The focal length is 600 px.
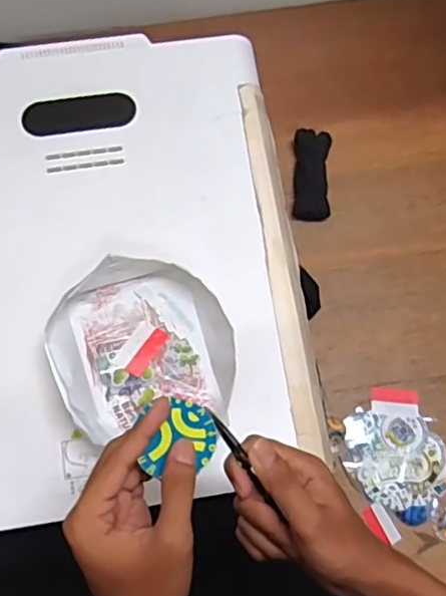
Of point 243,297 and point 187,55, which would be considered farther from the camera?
point 187,55

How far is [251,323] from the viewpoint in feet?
1.985

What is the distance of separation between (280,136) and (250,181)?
0.775 ft

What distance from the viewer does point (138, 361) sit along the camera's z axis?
0.573 m

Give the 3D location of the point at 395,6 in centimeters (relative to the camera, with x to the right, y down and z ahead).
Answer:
(27.0, -45.3, 97.4)

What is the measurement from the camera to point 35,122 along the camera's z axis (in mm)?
671

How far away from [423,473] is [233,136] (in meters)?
0.455

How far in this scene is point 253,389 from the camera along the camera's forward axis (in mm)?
585

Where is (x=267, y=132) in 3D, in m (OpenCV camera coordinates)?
(0.049, -0.180, 0.675)

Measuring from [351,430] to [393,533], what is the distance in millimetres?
131

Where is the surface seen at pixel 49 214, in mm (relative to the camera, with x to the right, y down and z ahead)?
(-183, -87, 641)

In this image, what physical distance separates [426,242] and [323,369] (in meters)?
0.233

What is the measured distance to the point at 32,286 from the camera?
2.028ft

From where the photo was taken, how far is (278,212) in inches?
25.49

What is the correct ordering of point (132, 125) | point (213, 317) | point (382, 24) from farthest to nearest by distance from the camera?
point (382, 24), point (132, 125), point (213, 317)

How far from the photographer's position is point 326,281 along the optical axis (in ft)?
2.631

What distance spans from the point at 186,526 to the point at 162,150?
0.429 meters

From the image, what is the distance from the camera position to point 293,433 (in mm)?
571

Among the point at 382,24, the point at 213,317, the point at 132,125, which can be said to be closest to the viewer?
the point at 213,317

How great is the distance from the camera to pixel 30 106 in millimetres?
676

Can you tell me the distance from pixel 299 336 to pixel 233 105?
26.8 cm

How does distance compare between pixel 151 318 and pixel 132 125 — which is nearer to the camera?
pixel 151 318

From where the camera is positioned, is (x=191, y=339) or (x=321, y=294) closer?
(x=191, y=339)
